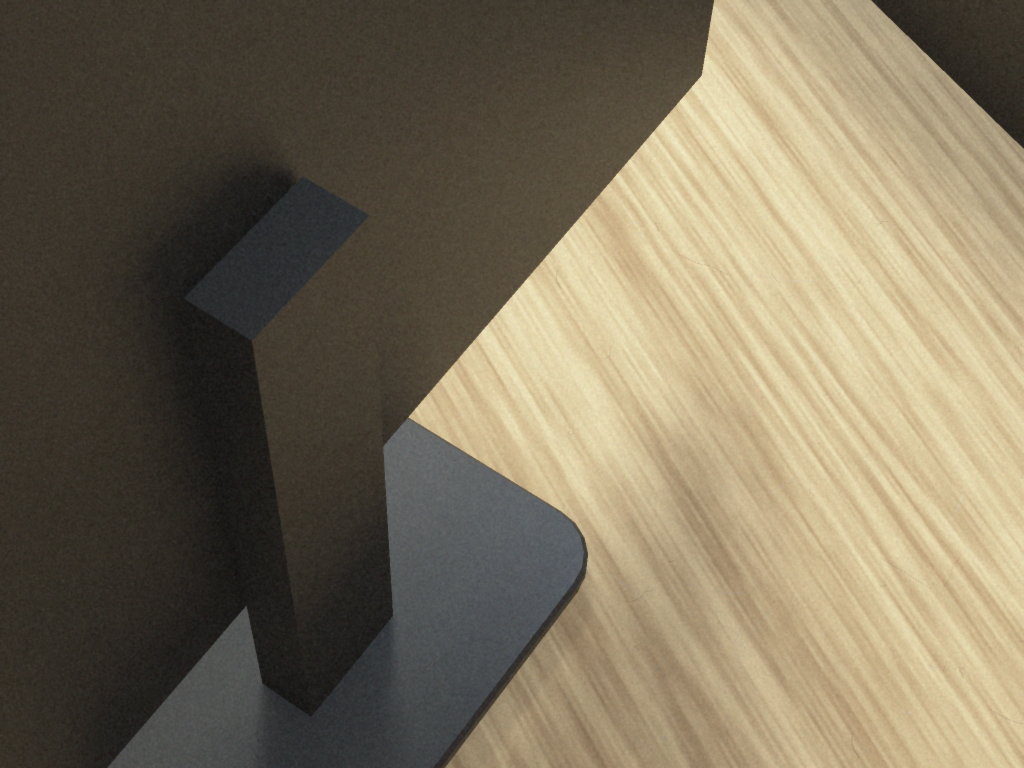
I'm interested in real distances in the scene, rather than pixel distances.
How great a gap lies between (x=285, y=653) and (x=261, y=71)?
10.98 inches

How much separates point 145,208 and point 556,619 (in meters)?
0.348

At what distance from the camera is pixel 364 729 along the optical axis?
0.760 meters

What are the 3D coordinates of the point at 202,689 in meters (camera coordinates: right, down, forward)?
(-0.125, 0.123, 0.767)

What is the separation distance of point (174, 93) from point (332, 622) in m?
0.291

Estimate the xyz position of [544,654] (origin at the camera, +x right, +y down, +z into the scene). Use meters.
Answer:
(0.014, 0.113, 0.791)

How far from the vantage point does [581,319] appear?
0.883 metres

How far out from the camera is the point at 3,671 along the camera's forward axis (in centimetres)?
56.9

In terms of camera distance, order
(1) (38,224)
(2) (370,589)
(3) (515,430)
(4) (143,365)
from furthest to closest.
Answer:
1. (3) (515,430)
2. (2) (370,589)
3. (4) (143,365)
4. (1) (38,224)

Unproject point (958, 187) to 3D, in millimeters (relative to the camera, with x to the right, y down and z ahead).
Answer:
(219, -96, 931)

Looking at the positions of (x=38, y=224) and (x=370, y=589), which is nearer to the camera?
(x=38, y=224)

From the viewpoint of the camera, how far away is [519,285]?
0.795 meters

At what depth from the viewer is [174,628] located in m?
0.665

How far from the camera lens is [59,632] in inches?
23.15

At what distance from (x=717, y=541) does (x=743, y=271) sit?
0.146 m

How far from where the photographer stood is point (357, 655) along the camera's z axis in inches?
30.44

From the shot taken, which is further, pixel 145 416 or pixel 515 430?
pixel 515 430

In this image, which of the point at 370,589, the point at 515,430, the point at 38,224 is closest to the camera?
the point at 38,224

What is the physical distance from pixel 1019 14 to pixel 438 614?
0.399 m

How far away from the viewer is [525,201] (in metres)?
0.749

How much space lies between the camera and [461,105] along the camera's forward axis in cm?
64.6

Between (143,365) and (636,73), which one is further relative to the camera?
(636,73)

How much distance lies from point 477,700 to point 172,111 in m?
0.350
